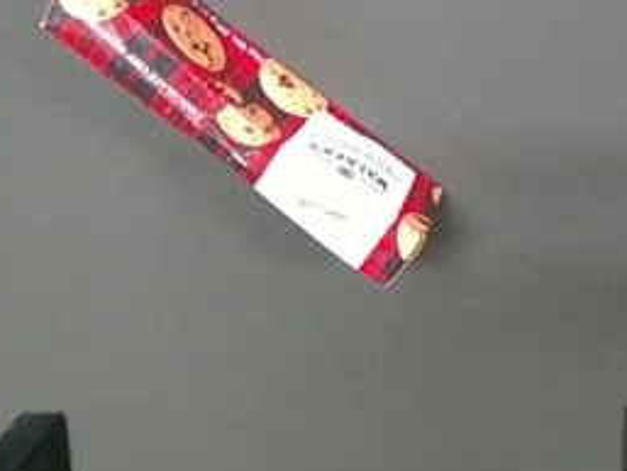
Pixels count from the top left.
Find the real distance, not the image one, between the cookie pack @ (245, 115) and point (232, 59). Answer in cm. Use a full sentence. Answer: Going straight from the cookie pack @ (245, 115) to point (232, 59) covers 3.6 cm.
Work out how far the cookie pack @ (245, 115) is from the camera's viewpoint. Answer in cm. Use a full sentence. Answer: From where the picture was taken, the cookie pack @ (245, 115) is about 52.1 cm away.
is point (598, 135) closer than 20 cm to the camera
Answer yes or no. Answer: No
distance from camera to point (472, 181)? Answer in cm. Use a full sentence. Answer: Point (472, 181) sits 57.5 cm from the camera.
